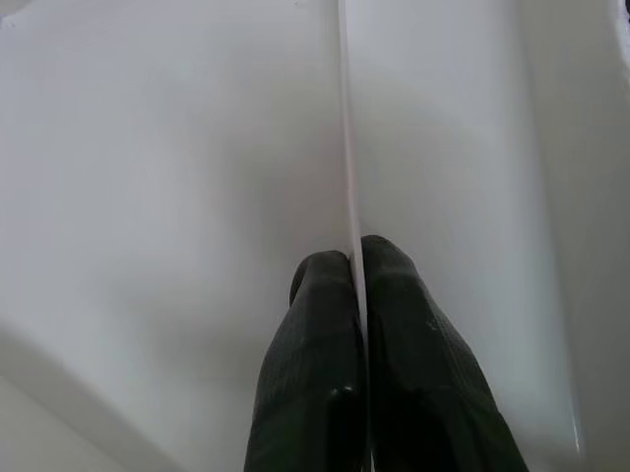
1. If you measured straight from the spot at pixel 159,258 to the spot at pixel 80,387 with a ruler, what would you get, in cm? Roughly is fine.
4 cm
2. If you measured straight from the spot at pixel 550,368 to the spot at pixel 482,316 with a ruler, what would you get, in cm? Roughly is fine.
2 cm
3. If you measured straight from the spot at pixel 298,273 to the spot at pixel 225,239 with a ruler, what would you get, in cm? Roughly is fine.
3 cm
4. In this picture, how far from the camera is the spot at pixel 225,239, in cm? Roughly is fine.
11 cm
